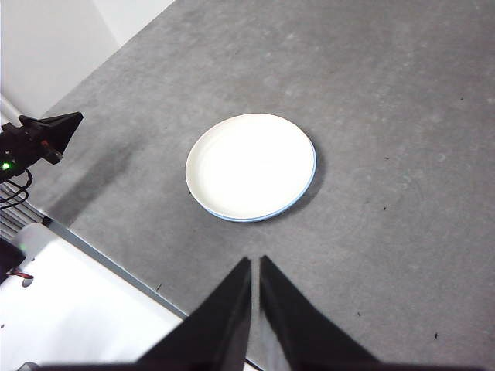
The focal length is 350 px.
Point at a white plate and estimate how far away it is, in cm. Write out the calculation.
Location: (251, 165)
Edges: (207, 210), (293, 123)
Span in pixels = √((293 - 207)² + (210 - 123)²) = 122 px
Actual span ≈ 19.5 cm
Depth = focal length × actual span / span in pixels = 350 × 19.5 / 122 = 55.9 cm
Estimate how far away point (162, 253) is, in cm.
52.0
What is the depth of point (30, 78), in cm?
134.8
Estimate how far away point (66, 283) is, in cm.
52.8
